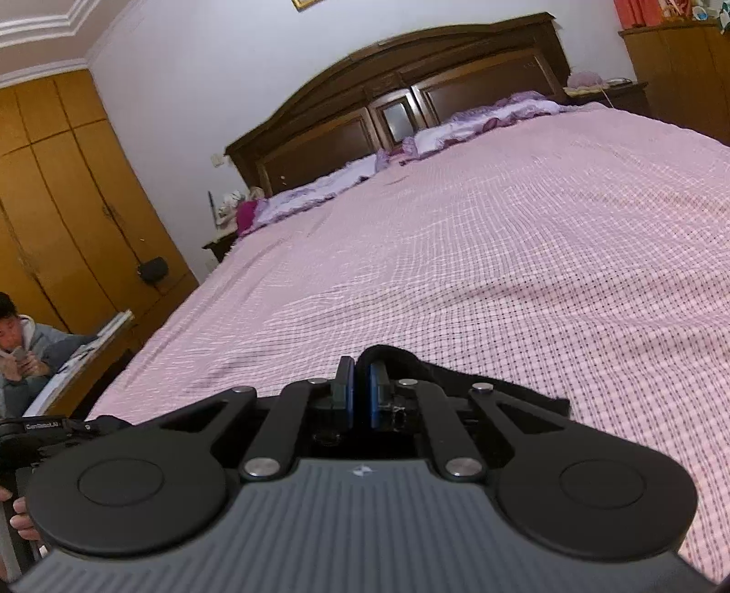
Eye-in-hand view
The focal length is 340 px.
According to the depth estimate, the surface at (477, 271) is 15 inches from the camera.
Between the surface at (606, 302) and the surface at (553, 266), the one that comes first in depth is the surface at (606, 302).
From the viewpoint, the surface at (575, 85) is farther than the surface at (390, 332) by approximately 34 inches.
